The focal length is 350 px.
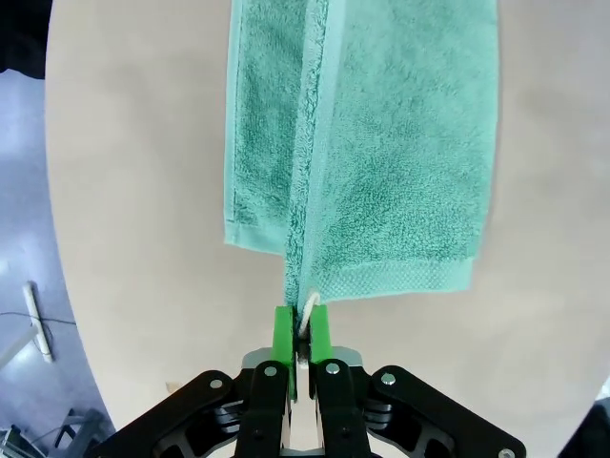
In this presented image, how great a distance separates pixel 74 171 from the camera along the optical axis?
8.94 inches

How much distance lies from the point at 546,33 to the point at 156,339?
0.39 meters

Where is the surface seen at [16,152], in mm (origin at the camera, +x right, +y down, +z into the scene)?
(-1215, -364, 1080)

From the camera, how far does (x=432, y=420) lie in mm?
83

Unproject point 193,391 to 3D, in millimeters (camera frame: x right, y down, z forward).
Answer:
(-33, 47, 95)

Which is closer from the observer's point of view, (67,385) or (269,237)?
(269,237)

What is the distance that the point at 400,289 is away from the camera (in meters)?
0.23

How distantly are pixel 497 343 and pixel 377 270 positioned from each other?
13.7cm

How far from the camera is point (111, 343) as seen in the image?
0.28m

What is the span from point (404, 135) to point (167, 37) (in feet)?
0.55

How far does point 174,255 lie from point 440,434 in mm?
215

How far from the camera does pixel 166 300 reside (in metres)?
0.26

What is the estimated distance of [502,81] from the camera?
0.612 ft

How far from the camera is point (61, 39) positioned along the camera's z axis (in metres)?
0.19

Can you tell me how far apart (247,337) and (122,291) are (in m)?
0.11

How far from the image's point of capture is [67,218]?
0.24 meters

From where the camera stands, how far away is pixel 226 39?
19.2 centimetres

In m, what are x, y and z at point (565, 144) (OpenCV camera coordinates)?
(0.194, -0.068, 0.195)

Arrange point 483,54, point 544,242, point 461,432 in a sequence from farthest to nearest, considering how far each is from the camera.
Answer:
point 544,242
point 483,54
point 461,432

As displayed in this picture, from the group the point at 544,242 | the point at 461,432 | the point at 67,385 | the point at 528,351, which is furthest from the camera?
the point at 67,385

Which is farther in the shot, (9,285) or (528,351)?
(9,285)

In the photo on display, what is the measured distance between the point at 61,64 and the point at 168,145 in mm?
122

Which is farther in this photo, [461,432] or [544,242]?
[544,242]
